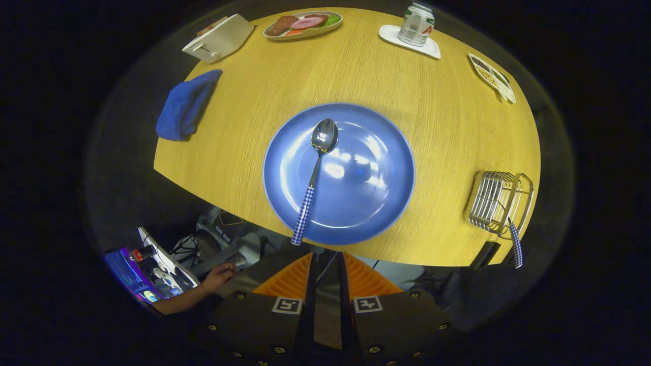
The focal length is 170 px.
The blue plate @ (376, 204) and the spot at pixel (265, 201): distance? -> about 18 centimetres
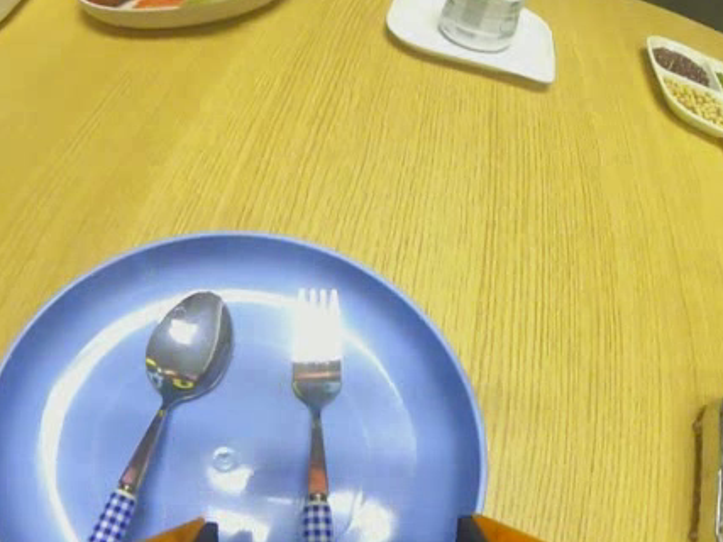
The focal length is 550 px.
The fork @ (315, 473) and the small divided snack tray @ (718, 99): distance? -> about 50 centimetres
